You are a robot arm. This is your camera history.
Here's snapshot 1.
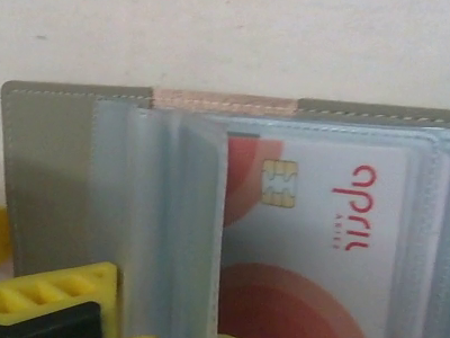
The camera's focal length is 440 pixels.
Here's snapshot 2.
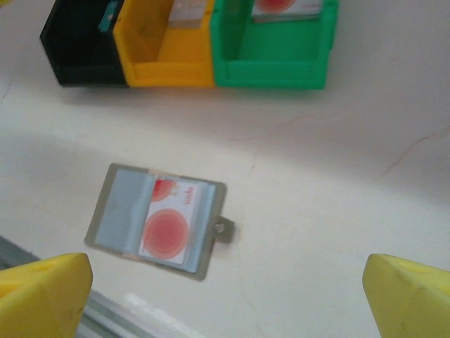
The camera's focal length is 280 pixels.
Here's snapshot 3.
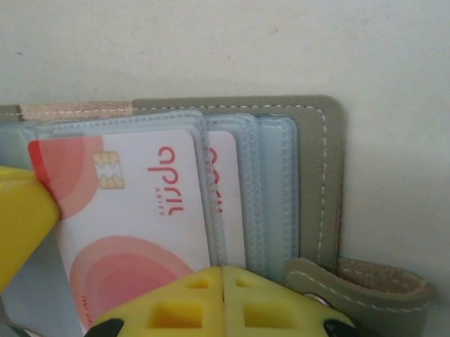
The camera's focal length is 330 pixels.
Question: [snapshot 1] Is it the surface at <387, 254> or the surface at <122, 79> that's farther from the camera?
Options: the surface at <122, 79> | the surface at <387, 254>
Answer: the surface at <122, 79>

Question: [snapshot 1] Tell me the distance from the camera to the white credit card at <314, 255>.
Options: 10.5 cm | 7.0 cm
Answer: 10.5 cm

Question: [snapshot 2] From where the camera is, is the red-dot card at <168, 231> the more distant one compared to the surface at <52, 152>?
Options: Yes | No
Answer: No

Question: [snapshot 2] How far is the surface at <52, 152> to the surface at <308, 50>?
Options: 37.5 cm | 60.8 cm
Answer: 37.5 cm

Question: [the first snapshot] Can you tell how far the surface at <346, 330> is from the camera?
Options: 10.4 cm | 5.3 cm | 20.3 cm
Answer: 10.4 cm

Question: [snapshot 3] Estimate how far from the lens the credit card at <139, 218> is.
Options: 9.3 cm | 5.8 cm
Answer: 9.3 cm

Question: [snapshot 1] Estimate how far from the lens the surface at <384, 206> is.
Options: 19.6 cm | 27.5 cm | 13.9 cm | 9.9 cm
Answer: 9.9 cm

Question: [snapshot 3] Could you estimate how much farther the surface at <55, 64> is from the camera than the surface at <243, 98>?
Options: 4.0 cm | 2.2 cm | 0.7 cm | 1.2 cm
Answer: 4.0 cm

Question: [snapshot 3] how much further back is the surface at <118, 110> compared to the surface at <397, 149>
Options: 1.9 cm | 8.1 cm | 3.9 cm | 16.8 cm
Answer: 3.9 cm

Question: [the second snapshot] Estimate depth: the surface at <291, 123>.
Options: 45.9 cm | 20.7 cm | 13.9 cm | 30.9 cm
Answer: 30.9 cm

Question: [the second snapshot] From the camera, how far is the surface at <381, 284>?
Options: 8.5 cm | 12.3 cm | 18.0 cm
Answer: 8.5 cm

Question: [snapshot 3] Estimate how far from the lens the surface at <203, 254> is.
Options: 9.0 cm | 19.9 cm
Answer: 9.0 cm

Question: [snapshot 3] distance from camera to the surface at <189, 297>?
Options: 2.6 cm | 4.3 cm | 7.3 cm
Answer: 7.3 cm

